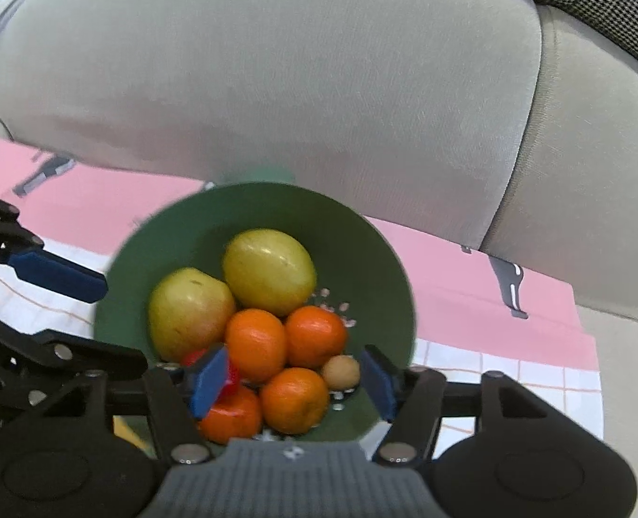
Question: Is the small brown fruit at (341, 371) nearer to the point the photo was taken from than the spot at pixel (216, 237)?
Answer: Yes.

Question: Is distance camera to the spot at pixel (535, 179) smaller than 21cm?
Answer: No.

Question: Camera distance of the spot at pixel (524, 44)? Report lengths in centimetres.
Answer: 25.1

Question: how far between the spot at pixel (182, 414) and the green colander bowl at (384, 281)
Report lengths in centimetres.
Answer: 16.5

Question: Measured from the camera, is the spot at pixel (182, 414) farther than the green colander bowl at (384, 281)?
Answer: No.

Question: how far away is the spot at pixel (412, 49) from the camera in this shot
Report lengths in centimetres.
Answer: 27.1

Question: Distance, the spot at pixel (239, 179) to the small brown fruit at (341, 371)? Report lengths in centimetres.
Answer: 23.1

